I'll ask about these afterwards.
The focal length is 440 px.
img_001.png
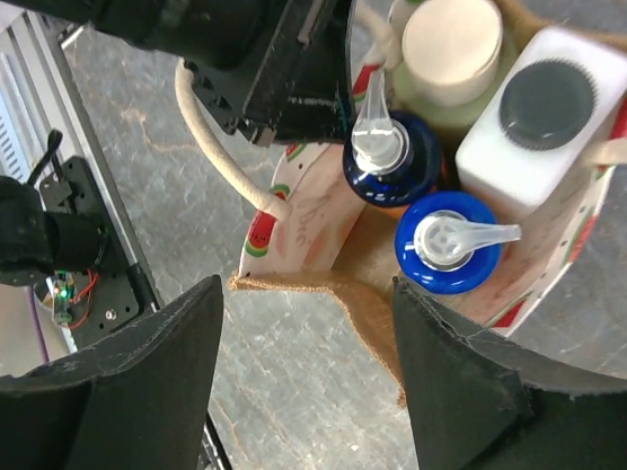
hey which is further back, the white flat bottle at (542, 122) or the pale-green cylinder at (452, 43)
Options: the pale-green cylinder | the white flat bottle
the pale-green cylinder
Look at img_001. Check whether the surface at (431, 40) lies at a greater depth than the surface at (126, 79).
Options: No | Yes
No
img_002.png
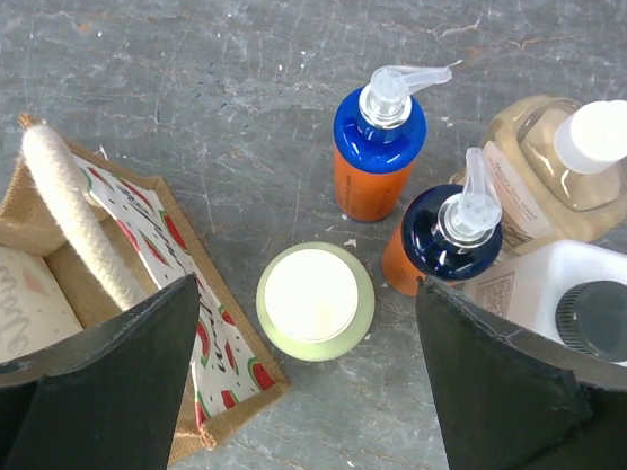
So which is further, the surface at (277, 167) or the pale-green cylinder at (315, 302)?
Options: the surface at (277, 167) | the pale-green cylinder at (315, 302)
the surface at (277, 167)
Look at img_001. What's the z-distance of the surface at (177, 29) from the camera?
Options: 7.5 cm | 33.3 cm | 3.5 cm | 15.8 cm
15.8 cm
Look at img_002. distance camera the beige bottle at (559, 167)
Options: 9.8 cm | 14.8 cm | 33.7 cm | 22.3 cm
22.3 cm
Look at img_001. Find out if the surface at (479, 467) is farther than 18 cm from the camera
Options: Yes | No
No
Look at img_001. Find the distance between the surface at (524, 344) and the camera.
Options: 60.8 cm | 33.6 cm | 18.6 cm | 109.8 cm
33.6 cm
